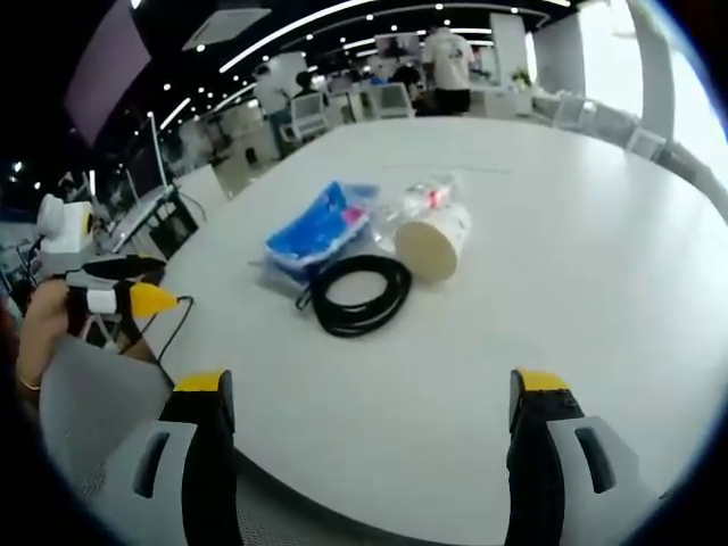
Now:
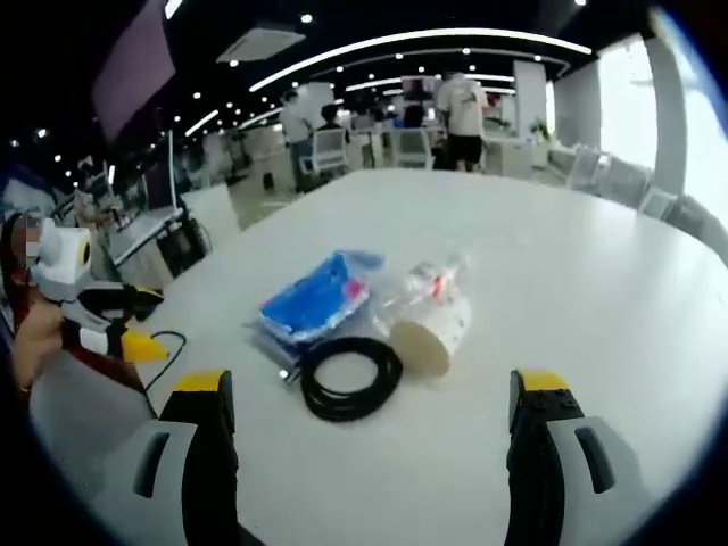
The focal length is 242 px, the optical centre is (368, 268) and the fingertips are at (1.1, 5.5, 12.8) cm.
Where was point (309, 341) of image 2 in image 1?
[317, 263]
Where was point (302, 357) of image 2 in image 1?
[311, 283]
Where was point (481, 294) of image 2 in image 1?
[477, 212]
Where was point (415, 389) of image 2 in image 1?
[426, 294]
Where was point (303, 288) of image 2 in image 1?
[304, 217]
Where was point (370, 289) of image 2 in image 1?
[369, 212]
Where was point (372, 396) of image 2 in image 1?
[385, 305]
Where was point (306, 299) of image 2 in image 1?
[309, 228]
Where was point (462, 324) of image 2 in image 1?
[463, 227]
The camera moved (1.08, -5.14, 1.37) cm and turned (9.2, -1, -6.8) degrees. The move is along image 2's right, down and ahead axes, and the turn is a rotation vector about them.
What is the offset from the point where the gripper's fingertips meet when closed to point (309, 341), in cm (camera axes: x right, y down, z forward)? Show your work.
Same point in image 1: (317, 263)
Lens distortion: too large to triangulate
Depth by eye ≈ 26.6 cm
Right of the camera ≈ -6.8 cm
Down from the camera ≈ 8.5 cm
From the fingertips = (right, down, depth) - fingertips = (-6.8, 8.5, 26.6) - (1.1, 5.5, 12.8) = (-7.9, 3.0, 13.8) cm
Would the fingertips close on that exact spot? no
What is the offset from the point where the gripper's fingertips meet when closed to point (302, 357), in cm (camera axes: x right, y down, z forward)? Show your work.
Same point in image 1: (311, 283)
Lens distortion: too large to triangulate
Depth by eye ≈ 25.8 cm
Right of the camera ≈ -7.7 cm
Down from the camera ≈ 10.3 cm
From the fingertips = (right, down, depth) - fingertips = (-7.7, 10.3, 25.8) - (1.1, 5.5, 12.8) = (-8.8, 4.8, 13.0) cm
Would the fingertips close on that exact spot? no
